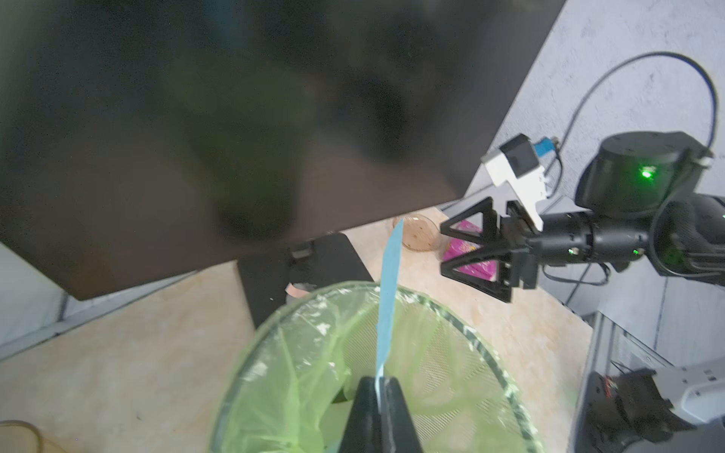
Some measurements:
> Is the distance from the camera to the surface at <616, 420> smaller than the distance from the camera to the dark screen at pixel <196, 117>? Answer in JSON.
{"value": false}
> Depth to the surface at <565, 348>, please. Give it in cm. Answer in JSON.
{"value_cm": 59.3}
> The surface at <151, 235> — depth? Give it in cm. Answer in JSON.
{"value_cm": 26.0}
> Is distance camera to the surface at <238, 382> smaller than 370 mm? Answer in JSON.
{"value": true}
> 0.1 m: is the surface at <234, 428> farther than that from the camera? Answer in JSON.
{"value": true}
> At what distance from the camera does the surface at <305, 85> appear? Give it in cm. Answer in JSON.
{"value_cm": 23.7}
